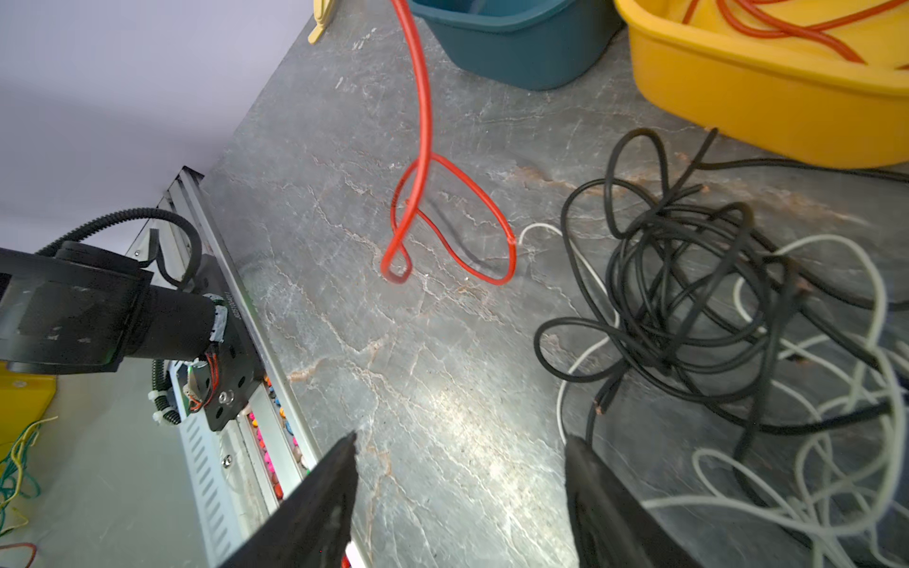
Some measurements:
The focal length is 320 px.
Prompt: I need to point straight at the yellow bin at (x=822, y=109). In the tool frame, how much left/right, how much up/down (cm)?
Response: right: 13.8 and up: 8.5

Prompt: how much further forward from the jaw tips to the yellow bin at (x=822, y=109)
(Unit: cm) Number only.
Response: 7.0

